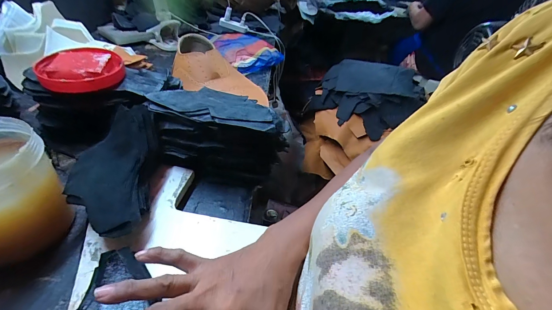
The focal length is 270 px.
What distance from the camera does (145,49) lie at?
0.817 m

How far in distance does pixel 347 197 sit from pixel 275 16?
44.96 inches

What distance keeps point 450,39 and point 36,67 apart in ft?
4.861

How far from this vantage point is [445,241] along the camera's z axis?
14.6 centimetres

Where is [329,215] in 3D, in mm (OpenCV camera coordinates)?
(43, 49, 216)

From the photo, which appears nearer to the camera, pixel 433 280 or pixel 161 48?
pixel 433 280

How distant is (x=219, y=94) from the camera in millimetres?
447

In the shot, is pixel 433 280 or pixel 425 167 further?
pixel 425 167

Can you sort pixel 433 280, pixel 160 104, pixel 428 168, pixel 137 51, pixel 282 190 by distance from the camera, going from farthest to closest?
pixel 282 190 > pixel 137 51 > pixel 160 104 > pixel 428 168 > pixel 433 280

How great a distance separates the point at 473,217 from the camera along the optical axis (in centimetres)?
14.5

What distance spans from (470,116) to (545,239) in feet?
0.271

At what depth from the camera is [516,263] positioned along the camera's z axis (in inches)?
4.98

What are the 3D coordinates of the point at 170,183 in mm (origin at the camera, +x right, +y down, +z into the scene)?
(-154, 42, 393)

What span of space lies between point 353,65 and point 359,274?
3.355ft

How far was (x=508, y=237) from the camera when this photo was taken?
0.134 m

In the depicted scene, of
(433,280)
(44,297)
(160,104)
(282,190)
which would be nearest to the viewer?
(433,280)

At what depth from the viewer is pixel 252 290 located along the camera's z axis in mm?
225

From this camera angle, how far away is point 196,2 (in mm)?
930

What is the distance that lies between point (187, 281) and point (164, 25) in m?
0.829

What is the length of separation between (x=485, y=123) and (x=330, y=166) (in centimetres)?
88.0

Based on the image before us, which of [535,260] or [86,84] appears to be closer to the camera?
[535,260]

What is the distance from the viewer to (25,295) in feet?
0.949

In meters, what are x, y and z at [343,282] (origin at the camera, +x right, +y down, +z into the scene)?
(0.044, 0.084, 0.177)
